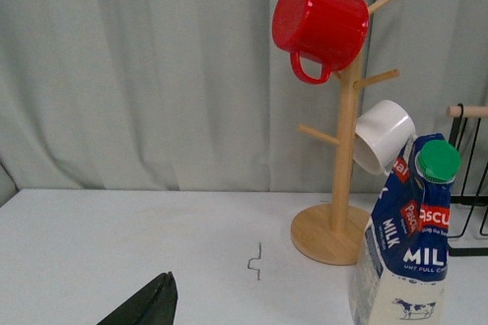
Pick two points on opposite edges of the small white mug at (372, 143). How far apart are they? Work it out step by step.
Actual size ≈ 8.5 cm
Edge pixels: (358, 164), (400, 106)
Apparent size = sqrt((400 - 358)^2 + (164 - 106)^2) = 72 px
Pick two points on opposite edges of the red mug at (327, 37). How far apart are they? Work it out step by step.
Actual size ≈ 8.8 cm
Edge pixels: (273, 19), (360, 49)
Apparent size = sqrt((360 - 273)^2 + (49 - 19)^2) = 92 px
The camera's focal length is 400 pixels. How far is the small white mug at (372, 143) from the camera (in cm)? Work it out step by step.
Distance = focal length * actual size / apparent size = 400 * 8.5 / 72 = 47.2 cm
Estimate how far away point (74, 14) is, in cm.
44.8
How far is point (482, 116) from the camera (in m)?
0.474
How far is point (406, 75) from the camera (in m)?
0.498
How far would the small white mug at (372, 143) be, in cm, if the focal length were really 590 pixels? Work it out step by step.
Distance = focal length * actual size / apparent size = 590 * 8.5 / 72 = 69.7 cm
